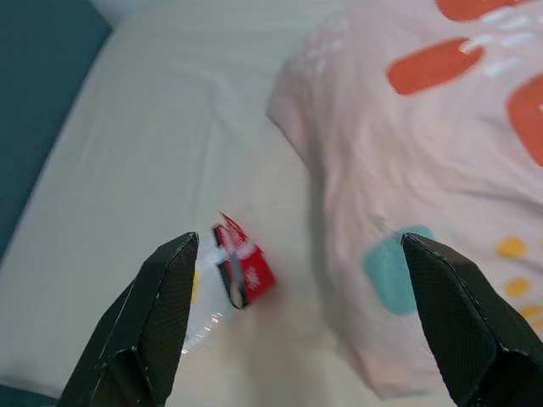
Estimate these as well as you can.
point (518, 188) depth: 198 mm
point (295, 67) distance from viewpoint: 396 mm
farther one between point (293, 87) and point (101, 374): point (293, 87)
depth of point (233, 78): 575 mm
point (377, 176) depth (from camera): 233 mm
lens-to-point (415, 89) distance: 236 mm
